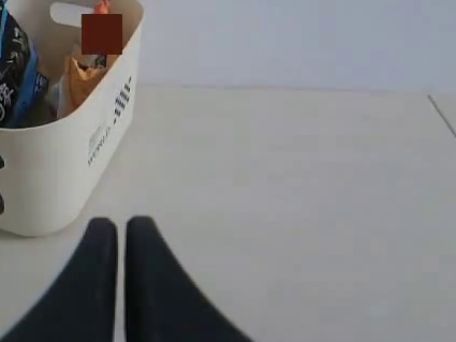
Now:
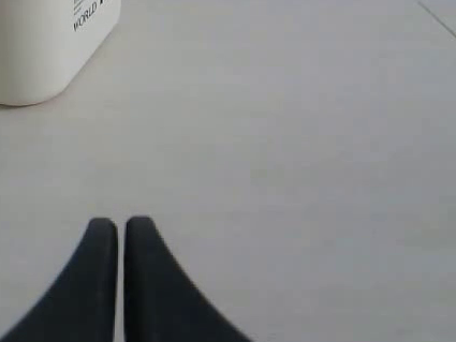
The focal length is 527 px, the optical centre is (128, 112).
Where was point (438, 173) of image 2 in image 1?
[433, 334]
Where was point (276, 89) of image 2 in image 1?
[282, 216]
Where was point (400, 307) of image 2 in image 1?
out of view
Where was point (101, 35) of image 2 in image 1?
[114, 147]
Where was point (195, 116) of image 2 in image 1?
[204, 251]
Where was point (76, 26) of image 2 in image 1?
[91, 160]
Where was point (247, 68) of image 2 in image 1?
[255, 186]
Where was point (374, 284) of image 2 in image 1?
out of view
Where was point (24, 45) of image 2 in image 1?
[40, 194]
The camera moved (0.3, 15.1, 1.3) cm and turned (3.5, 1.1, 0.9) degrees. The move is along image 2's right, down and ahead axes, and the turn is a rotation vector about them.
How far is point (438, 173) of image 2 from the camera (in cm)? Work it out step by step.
Match in image 1: (433, 334)
Lens distortion: small
Without the rotation = (433, 334) rotated by (-3.5, -1.1, -0.9) degrees = (432, 365)
Disparity in y = 365 - 173 = 192 px
Pixels from centre = 365 - 112 = 253 px
Depth = (focal length · move down - pixels from centre · move ahead) / disparity = (527 · 15.1 - 253 · 1.3) / 192 = (7957.7 - 328.9) / 192 = 7628.8 / 192 = 39.7 cm
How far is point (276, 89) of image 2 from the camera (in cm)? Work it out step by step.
Match in image 1: (282, 216)
Lens distortion: small
Without the rotation = (282, 216) rotated by (-3.5, -1.1, -0.9) degrees = (275, 247)
Disparity in y = 247 - 89 = 158 px
Pixels from centre = 247 - 112 = 135 px
Depth = (focal length · move down - pixels from centre · move ahead) / disparity = (527 · 15.1 - 135 · 1.3) / 158 = (7957.7 - 175.5) / 158 = 7782.2 / 158 = 49.3 cm
